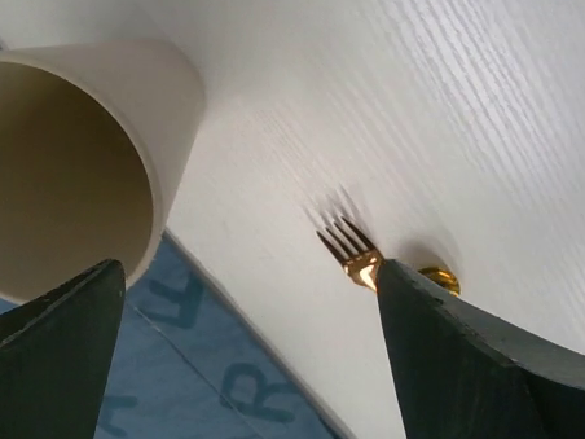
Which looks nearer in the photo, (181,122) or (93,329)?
(93,329)

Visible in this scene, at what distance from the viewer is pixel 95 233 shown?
19.9cm

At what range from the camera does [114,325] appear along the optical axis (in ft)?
0.449

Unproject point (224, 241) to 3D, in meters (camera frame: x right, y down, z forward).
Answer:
(-0.040, 0.013, 0.300)

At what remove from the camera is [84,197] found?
8.48 inches

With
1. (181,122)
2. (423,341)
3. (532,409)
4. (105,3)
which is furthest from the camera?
(105,3)

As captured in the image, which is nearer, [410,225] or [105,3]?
[105,3]

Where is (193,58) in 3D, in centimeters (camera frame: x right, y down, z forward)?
(-5.0, -8.2, 25.2)

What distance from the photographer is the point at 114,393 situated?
0.356 metres

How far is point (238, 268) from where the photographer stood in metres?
0.308

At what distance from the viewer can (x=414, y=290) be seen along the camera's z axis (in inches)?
4.67

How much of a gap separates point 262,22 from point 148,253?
5.55 inches

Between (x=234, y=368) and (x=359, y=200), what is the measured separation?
0.475 feet

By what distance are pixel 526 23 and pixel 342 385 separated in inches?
9.47

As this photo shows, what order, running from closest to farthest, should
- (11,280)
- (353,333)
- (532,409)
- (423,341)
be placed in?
(532,409) < (423,341) < (11,280) < (353,333)

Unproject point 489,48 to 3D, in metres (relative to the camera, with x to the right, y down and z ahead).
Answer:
(0.095, -0.082, 0.245)

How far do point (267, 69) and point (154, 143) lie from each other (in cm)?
12.0

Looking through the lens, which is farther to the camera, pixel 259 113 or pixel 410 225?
pixel 410 225

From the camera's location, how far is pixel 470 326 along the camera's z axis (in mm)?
97

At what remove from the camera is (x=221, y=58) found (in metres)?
0.252

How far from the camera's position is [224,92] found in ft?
0.851

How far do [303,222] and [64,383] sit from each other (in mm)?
200

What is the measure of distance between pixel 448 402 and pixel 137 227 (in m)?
0.132
